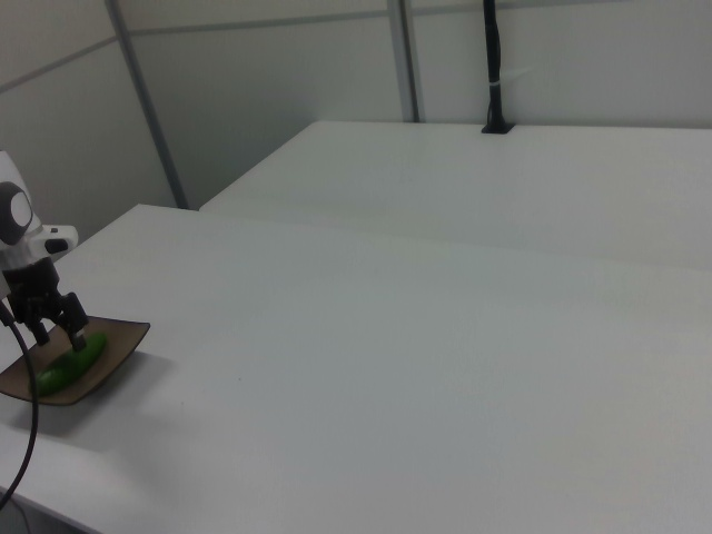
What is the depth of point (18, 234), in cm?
96.8
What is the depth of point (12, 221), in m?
0.95
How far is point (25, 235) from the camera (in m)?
1.04
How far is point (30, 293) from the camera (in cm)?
107.5
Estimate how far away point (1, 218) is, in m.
0.94
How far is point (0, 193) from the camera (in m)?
0.95
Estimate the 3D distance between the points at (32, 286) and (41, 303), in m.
0.04
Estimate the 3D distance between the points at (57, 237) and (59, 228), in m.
0.04
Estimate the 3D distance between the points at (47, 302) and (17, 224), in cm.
18.4
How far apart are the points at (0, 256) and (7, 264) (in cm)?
1.5
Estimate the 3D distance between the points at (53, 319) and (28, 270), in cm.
9.2
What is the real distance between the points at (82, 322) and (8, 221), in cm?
22.9
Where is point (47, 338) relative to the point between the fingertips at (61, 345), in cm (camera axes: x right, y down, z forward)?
-3.6, -0.9, 2.3
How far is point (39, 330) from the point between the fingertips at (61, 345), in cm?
4.9
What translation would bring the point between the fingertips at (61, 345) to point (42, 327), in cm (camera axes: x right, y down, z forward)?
-3.9, -2.9, 1.4
